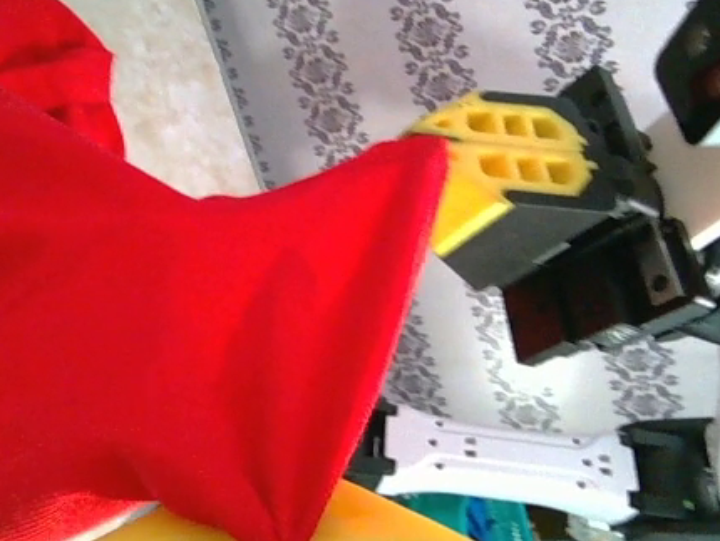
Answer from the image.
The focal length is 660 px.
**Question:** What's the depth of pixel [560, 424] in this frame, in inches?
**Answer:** Approximately 33.2 inches.

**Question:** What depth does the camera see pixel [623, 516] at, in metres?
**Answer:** Approximately 0.518 metres.

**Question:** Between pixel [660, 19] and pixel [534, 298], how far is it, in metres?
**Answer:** Approximately 0.513 metres.

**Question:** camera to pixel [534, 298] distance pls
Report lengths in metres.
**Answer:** Approximately 0.261 metres.

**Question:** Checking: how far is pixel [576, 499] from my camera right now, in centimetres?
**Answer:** Approximately 52.0 centimetres.

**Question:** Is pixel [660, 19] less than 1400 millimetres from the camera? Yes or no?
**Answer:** Yes.

